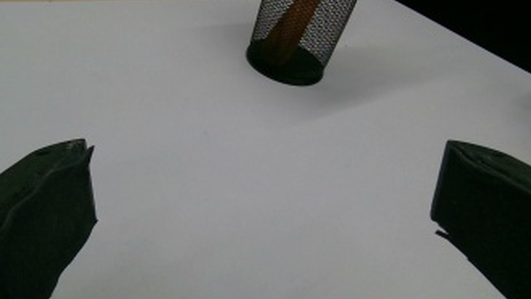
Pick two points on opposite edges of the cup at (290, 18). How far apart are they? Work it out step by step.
Actual size: about 7.6 cm
Opposite edges: (261, 7), (339, 36)
Apparent size = sqrt((339 - 261)^2 + (36 - 7)^2) = 83 px
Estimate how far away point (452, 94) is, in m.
0.41
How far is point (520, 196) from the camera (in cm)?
6.8
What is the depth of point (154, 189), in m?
0.21
